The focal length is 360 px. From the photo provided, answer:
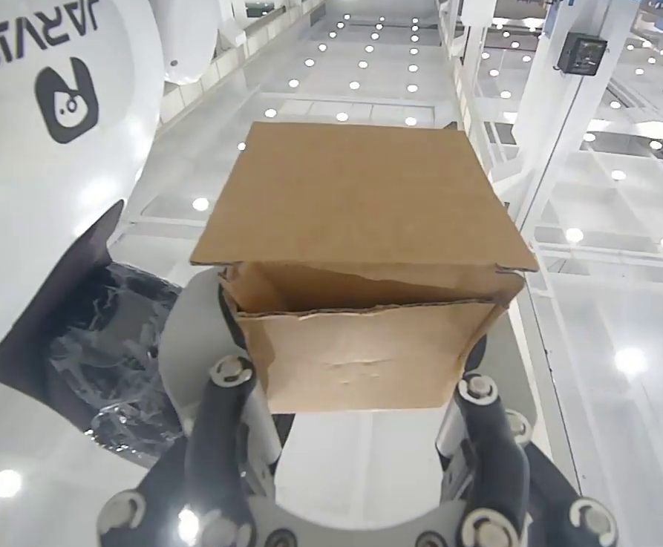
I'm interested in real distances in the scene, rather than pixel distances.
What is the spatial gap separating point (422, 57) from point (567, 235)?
23.111 feet

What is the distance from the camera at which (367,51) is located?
11340 mm

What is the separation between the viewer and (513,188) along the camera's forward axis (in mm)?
8551

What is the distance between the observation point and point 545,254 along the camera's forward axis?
27.440 feet

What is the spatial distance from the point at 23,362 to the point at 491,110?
11.150 meters

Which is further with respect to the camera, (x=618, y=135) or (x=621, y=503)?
(x=618, y=135)

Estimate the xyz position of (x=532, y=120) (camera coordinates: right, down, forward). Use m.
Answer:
(4.322, -3.308, 7.467)

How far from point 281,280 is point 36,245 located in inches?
6.03

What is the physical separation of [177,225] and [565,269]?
9351 mm

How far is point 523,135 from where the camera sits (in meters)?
7.861

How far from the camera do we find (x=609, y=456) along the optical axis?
543.9cm

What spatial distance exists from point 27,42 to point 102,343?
0.642 feet

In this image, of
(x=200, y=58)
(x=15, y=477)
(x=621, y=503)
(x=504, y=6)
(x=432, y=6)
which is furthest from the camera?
(x=432, y=6)

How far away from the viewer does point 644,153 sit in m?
8.686

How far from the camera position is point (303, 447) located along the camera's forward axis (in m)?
5.319

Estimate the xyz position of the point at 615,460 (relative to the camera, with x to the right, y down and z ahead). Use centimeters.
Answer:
(490.6, 322.0, 539.7)

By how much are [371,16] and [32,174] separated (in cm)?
1438.0

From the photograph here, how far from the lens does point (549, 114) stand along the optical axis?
6992 millimetres

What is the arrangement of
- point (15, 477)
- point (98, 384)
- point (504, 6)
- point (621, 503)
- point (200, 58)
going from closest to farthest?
1. point (98, 384)
2. point (200, 58)
3. point (15, 477)
4. point (621, 503)
5. point (504, 6)

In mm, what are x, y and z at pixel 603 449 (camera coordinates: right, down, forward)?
(4760, 3066, 5526)

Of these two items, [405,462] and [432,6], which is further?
[432,6]

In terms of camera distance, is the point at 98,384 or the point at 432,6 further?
the point at 432,6

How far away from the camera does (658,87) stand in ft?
24.038
